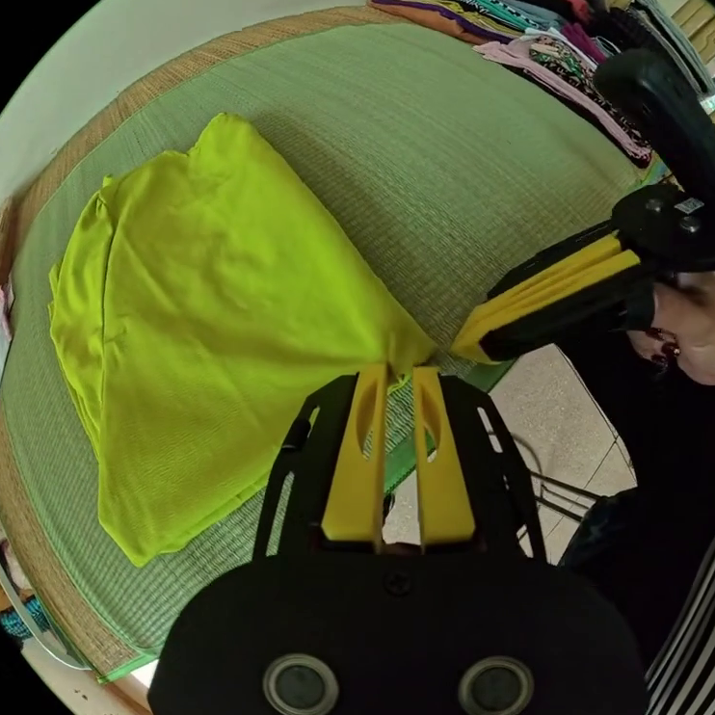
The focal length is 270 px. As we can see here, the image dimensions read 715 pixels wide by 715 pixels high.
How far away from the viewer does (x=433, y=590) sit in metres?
0.040

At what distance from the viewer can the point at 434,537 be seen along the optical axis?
0.056 metres

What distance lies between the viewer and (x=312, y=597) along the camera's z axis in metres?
0.041

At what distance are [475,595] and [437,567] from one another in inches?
0.40

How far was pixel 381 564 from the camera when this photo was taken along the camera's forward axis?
0.047m

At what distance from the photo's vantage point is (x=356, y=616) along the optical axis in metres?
0.037

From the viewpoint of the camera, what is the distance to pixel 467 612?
0.112 feet

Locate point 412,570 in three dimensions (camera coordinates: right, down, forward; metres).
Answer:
(0.010, 0.044, 0.044)

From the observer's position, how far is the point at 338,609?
0.039 metres

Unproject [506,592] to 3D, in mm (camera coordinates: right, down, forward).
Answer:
(28, 47, 35)

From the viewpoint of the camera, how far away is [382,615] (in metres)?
0.037

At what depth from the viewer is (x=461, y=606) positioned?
0.035 meters

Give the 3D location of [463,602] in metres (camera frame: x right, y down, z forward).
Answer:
(0.019, 0.048, 0.036)
